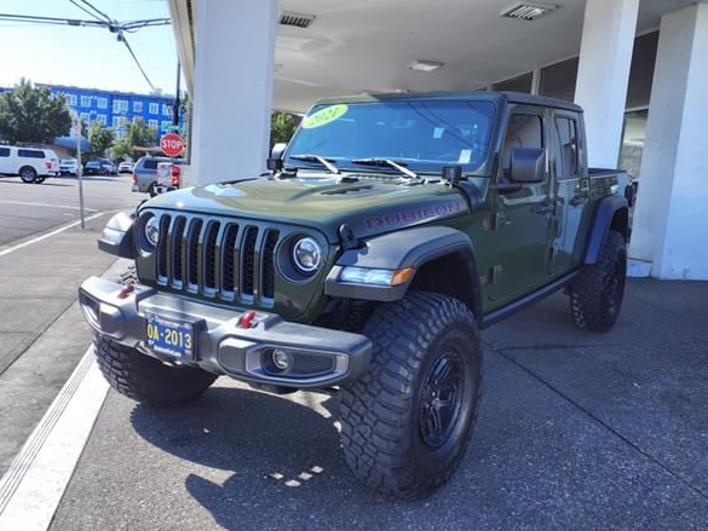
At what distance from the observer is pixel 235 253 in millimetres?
2839

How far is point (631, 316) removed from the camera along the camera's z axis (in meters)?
6.84

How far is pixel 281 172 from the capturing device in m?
4.23

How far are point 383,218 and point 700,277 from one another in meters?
8.04

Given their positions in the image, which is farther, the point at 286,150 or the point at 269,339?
the point at 286,150

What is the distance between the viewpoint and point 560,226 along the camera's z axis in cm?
476

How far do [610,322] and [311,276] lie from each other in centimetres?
426

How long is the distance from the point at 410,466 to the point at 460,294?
1.04 metres

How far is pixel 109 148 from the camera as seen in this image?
255 ft

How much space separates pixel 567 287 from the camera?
5768mm

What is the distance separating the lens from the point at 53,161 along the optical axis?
34560mm

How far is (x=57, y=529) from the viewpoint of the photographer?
8.80ft

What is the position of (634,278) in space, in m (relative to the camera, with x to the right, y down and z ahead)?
(3.99, 0.19, 9.10)

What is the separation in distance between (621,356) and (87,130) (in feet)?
253

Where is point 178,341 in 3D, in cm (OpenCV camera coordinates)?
(-76, 33, 274)

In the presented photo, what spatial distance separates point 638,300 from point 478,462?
512cm

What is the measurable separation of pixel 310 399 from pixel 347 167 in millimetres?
1537

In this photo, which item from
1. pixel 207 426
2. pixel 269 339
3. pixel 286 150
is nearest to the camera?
pixel 269 339

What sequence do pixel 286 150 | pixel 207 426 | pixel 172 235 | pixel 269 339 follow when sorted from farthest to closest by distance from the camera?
pixel 286 150 > pixel 207 426 > pixel 172 235 > pixel 269 339

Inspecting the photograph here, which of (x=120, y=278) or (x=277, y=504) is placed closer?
(x=277, y=504)

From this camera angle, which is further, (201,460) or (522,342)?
(522,342)

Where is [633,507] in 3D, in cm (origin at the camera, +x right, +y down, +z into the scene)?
(131, 113, 298)

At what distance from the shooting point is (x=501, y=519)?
9.29 ft
